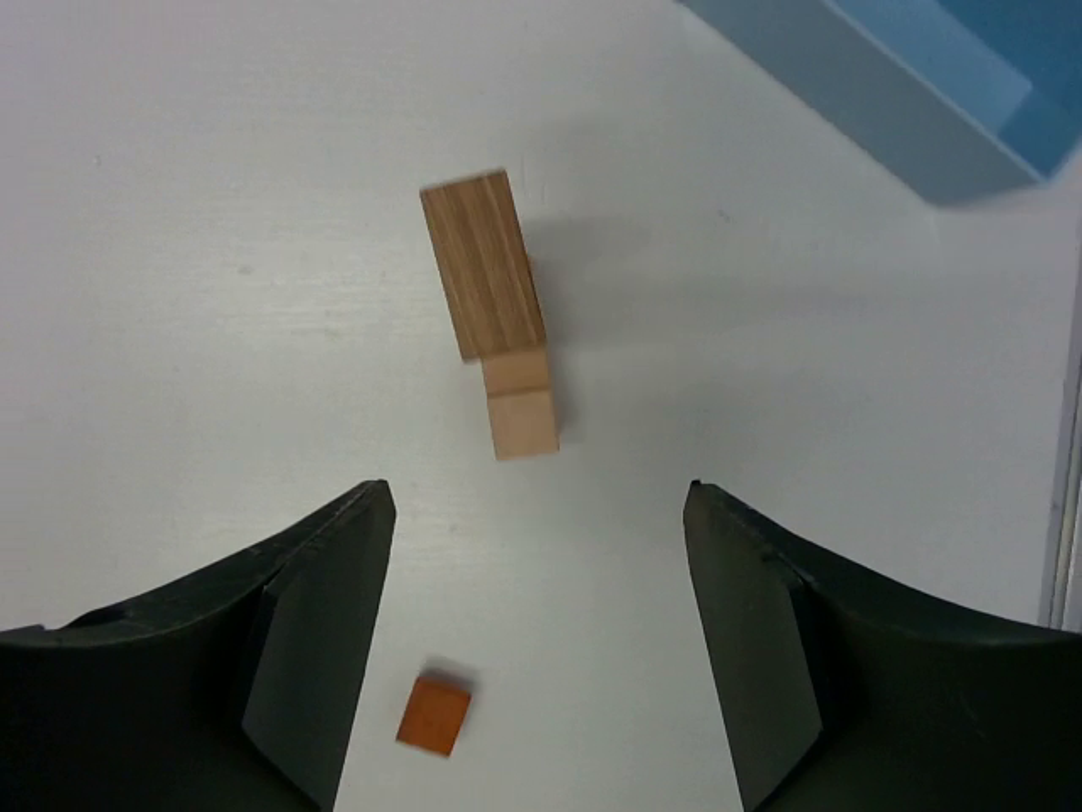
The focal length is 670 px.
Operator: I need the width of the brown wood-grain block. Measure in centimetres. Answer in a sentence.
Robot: Side to side, the width of the brown wood-grain block is about 3.0 centimeters.
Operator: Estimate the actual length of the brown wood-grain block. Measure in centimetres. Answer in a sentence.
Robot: Along its longest axis, the brown wood-grain block measures 6.0 centimeters.
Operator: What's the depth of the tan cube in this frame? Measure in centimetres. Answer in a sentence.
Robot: The distance between the camera and the tan cube comes out to 30.4 centimeters.
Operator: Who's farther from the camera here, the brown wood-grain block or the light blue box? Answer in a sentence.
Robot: Of the brown wood-grain block and the light blue box, the one with the larger depth is the light blue box.
